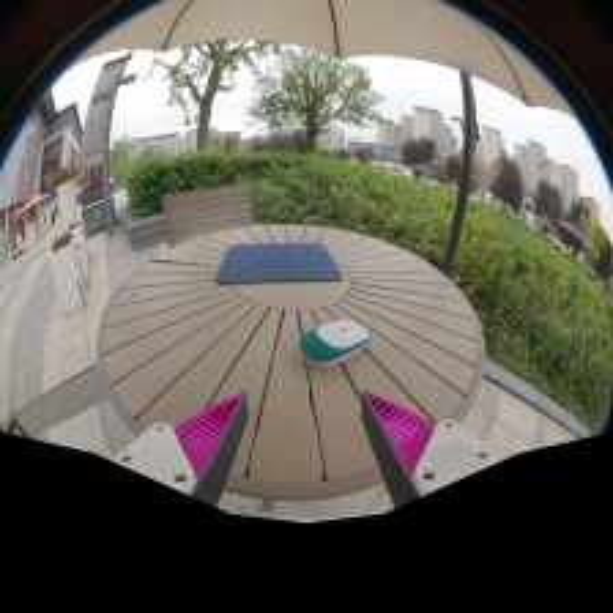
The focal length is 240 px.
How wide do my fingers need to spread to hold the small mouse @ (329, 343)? approximately 5.3 cm
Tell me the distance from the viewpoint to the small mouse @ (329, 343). approximately 28.6 cm
